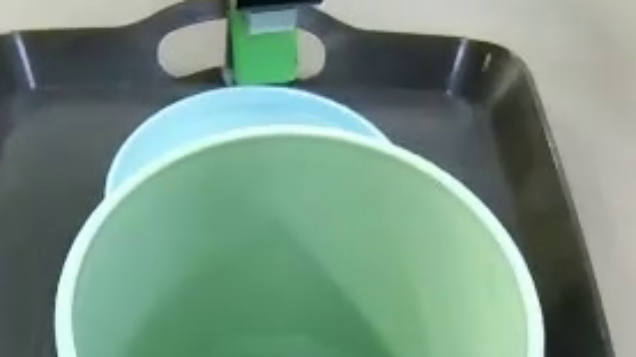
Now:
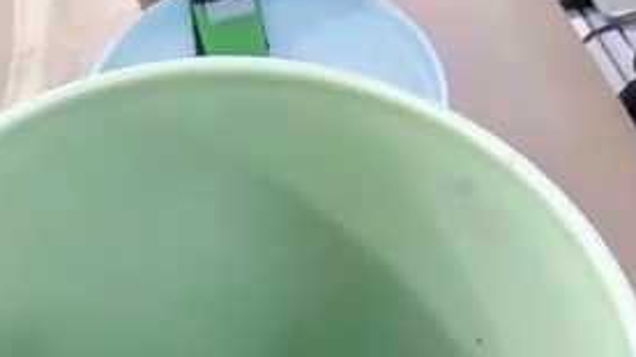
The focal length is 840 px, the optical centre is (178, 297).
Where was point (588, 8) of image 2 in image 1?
out of view
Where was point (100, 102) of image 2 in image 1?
moved
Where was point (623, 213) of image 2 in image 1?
out of view
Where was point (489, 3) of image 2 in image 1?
out of view
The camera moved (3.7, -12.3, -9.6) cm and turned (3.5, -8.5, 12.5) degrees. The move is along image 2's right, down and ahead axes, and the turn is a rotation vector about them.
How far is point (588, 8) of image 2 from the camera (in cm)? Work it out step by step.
Match in image 1: out of view, so can't triangulate
Depth by eye ≈ 82.4 cm
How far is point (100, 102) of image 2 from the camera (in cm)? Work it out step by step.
Match in image 1: it moved, so can't triangulate
Depth by eye ≈ 11.4 cm
